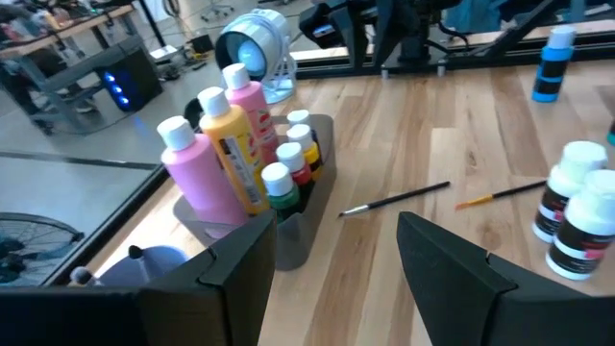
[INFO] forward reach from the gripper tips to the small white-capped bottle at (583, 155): 13 cm
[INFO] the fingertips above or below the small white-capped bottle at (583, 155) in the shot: below
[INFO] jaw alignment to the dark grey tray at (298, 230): left 2 cm, down 10 cm
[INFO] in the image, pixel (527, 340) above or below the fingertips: below
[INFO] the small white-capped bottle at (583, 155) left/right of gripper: right
